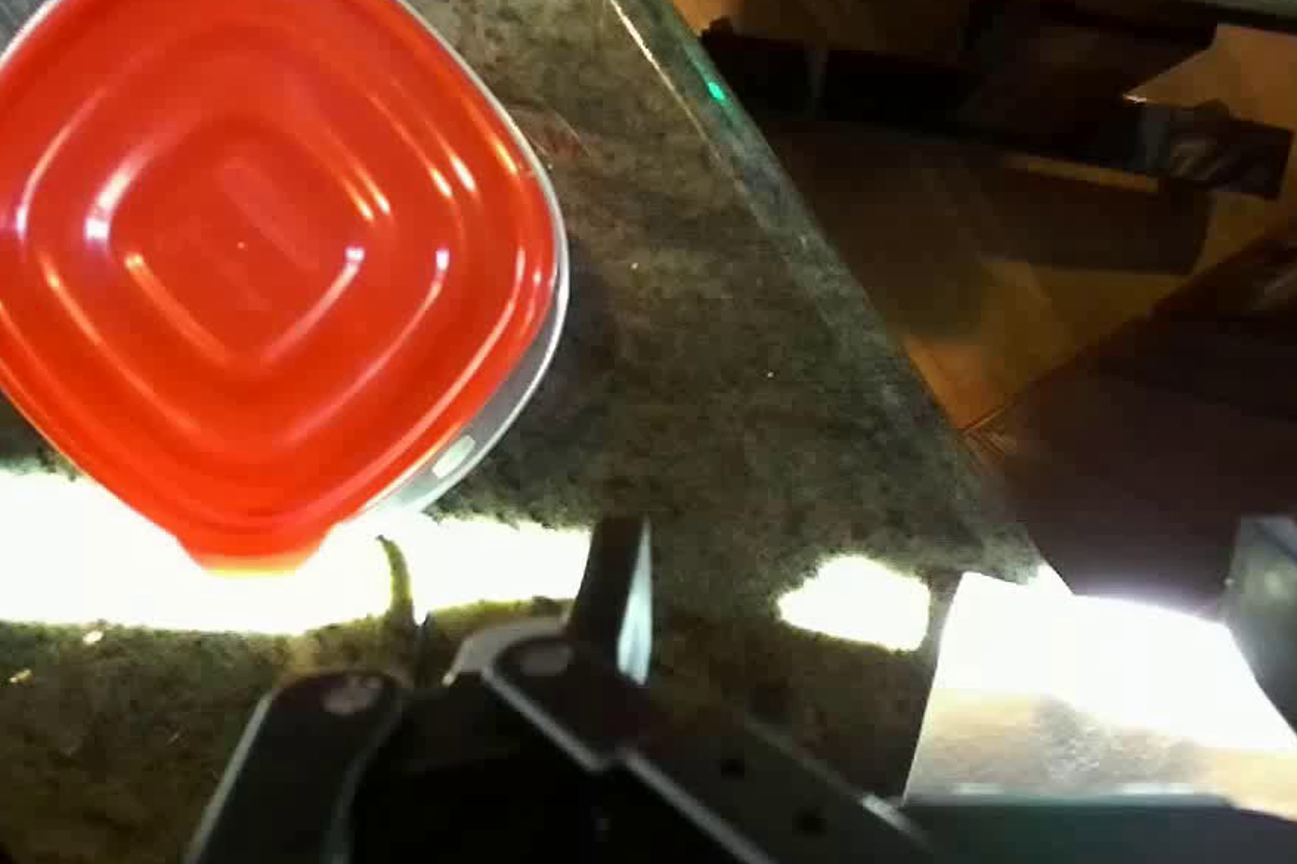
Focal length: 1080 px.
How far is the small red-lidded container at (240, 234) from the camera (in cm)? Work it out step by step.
True size ≈ 16.8 cm
Opposite edges: (27, 23), (471, 467)
Size in pixels = √((471 - 27)² + (467 - 23)²) = 628 px
Distance from the camera = focal length × true size / size in pixels = 1080 × 16.8 / 628 = 28.9 cm
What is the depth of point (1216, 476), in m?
0.668
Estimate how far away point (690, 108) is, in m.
0.379
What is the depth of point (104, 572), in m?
0.417
